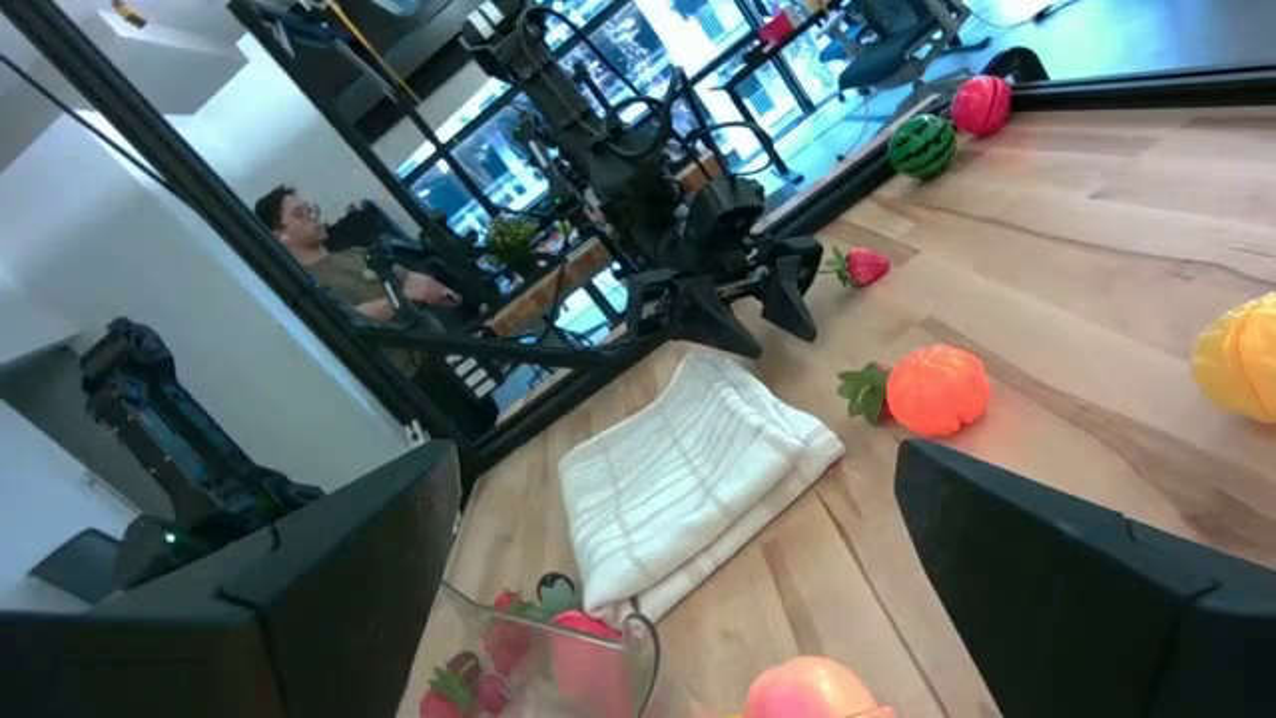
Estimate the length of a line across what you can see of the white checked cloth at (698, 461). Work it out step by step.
True size ≈ 17.3 cm
Opposite edges: (578, 568), (772, 396)
Apparent size = sqrt((772 - 578)^2 + (568 - 396)^2) = 259 px
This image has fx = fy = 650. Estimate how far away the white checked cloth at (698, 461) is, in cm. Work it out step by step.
Depth = focal length * true size / apparent size = 650 * 17.3 / 259 = 43.4 cm
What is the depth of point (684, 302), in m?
0.513
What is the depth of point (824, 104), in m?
3.784
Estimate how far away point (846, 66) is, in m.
3.655
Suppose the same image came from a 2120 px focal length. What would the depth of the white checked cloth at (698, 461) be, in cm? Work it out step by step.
Depth = focal length * true size / apparent size = 2120 * 17.3 / 259 = 141.6 cm
